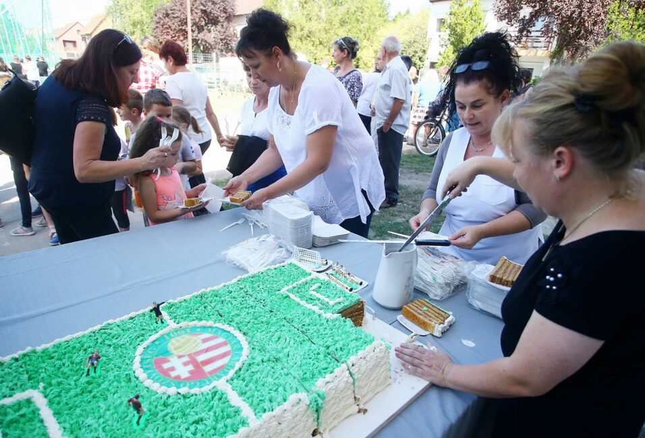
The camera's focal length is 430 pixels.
- What's nearer the camera in this picture, the layered cake slice near (428, 316) or the woman cutting cake near (484, 198)?
- the layered cake slice
- is the white pitcher closer than 3 metres to the camera
True or false?
- true
- How far apart, point to point, are the white pitcher near (395, 276) and the silver necklace near (577, 226), in meters? Roughly is fine.
- 0.5 metres
- What depth does the camera see the silver necklace near (577, 226) at, in meters? Roughly is fine.
- 0.9 metres
- Nearer to camera: the point at (491, 66), or the point at (575, 280)?
- the point at (575, 280)
- How distant is the layered cake slice near (428, 316) from the woman cutting cake near (484, 198), in meters? Roughly is fine.
- 0.6 metres
